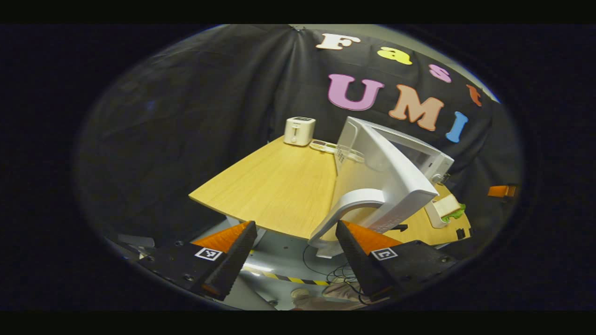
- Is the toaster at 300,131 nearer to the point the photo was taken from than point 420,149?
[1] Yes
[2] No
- 2
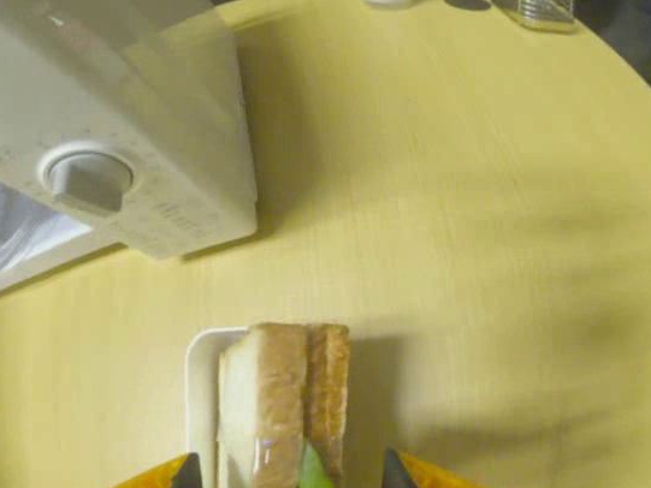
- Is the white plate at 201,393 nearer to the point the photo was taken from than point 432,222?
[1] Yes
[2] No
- 1
